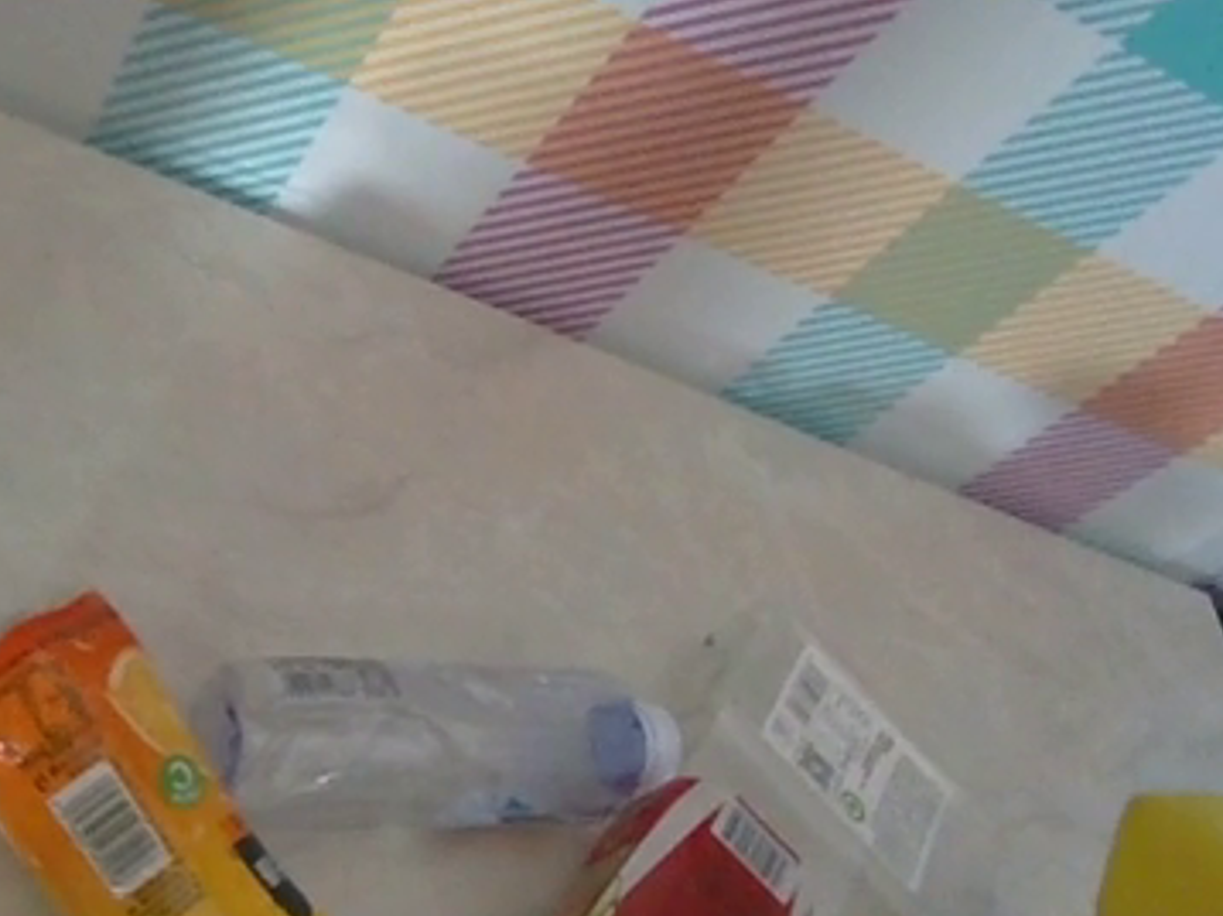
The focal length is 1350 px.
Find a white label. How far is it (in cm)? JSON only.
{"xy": [889, 794], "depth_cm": 52.9}
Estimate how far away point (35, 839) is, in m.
0.370
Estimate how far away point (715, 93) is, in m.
0.567
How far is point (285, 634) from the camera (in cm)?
49.5
